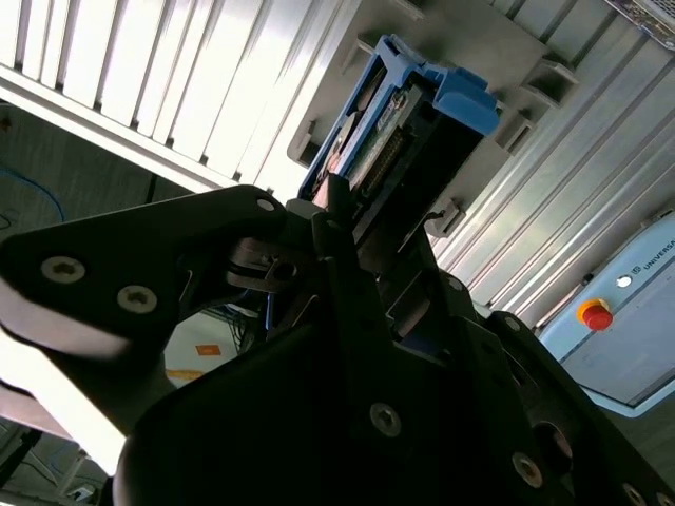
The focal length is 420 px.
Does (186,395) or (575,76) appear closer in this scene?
(186,395)

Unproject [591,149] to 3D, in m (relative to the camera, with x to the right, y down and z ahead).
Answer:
(0.267, -0.107, 0.433)

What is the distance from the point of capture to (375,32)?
38.0cm

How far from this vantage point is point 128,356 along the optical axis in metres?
0.068

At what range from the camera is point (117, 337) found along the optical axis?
0.066 m

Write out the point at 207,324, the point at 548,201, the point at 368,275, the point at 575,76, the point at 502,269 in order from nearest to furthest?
the point at 368,275 → the point at 575,76 → the point at 548,201 → the point at 502,269 → the point at 207,324

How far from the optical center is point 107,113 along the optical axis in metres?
0.438

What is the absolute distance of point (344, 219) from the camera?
123 mm

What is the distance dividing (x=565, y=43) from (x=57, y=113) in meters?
0.515

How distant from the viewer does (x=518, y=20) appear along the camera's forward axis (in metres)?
0.375

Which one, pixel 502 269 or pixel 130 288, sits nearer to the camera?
pixel 130 288

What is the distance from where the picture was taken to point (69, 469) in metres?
2.009

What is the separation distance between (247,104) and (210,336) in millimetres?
1229

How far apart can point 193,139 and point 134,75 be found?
8.2cm

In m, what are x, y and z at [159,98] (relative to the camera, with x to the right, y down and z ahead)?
(-0.182, -0.157, 0.428)

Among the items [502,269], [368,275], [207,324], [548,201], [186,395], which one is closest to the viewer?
[186,395]

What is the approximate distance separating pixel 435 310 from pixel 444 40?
1.126ft

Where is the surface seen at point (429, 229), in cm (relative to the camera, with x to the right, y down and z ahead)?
(10.9, -2.5, 48.5)

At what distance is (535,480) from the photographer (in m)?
0.069

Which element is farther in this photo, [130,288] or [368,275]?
[368,275]

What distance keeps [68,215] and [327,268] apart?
1.655 metres

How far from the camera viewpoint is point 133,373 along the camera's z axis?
7.2cm

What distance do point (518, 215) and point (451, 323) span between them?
41.7 cm
